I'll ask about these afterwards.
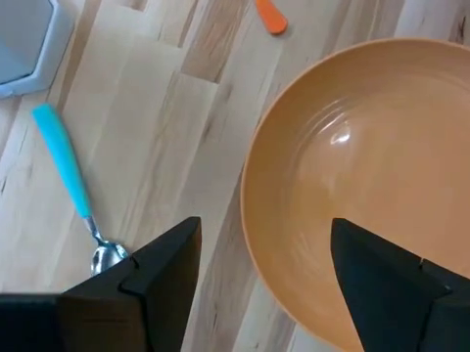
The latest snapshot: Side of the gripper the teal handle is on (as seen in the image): left
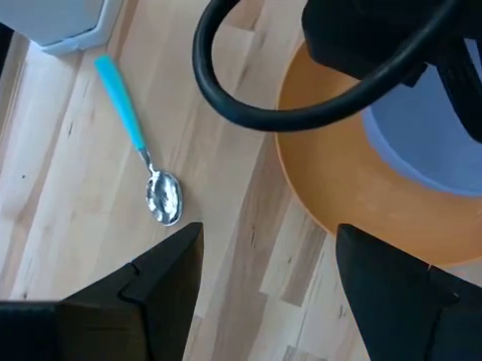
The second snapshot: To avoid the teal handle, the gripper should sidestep right.
